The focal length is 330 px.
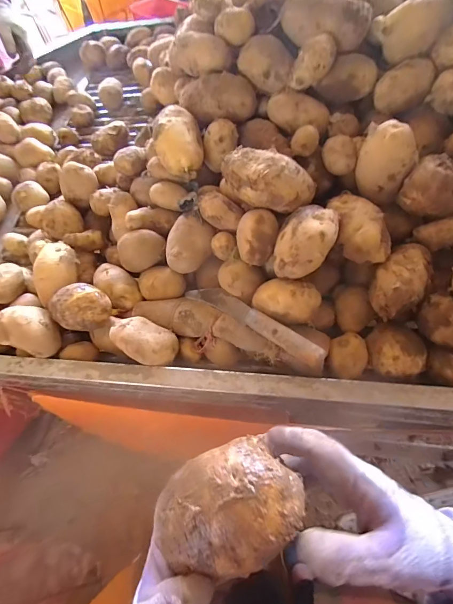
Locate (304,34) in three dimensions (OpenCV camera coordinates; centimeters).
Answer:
(10.4, -35.7, 44.5)

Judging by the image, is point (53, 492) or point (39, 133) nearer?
point (39, 133)

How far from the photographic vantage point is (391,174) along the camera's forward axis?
1.320 feet

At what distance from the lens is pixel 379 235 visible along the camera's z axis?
1.261 feet

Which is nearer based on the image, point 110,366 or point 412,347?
point 412,347

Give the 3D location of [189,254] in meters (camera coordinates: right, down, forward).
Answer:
(-0.050, -0.065, 0.454)

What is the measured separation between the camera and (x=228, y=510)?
7.93 inches

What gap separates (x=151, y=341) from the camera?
423 millimetres

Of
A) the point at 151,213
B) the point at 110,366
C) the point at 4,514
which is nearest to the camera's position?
the point at 110,366

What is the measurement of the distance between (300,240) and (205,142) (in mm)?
221

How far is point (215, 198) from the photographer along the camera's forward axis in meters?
0.44

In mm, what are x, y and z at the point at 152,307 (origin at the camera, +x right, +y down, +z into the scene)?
(-104, 8, 469)

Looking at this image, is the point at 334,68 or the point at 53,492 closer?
the point at 334,68

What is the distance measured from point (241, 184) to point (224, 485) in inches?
12.90

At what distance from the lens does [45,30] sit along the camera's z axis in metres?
1.44

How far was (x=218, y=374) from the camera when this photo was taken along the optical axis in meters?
0.41

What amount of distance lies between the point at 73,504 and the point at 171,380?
0.96 m

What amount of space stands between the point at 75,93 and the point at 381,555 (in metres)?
0.97

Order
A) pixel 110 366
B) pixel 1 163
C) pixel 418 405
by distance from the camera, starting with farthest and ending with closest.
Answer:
1. pixel 1 163
2. pixel 110 366
3. pixel 418 405

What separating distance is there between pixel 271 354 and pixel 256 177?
0.21 m

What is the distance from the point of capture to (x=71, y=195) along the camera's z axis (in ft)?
1.80

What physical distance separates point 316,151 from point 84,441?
1.15m

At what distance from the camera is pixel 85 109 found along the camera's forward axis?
2.539ft
